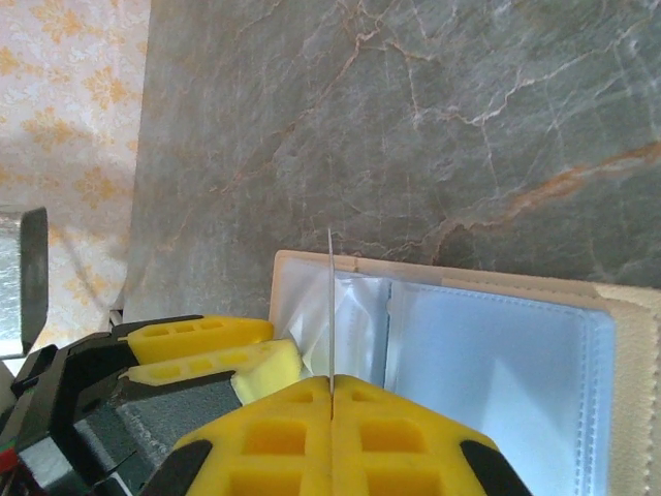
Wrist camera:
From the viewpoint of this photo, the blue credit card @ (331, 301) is 15.3 cm away.
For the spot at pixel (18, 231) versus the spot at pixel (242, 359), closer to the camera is the spot at pixel (18, 231).
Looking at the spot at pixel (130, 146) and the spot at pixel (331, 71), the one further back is the spot at pixel (130, 146).
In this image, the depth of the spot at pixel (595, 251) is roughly 9.4 cm.
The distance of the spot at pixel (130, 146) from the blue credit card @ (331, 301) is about 56.1 cm.
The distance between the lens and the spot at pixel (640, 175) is 8.8 cm.
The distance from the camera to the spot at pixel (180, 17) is 39.7 cm.
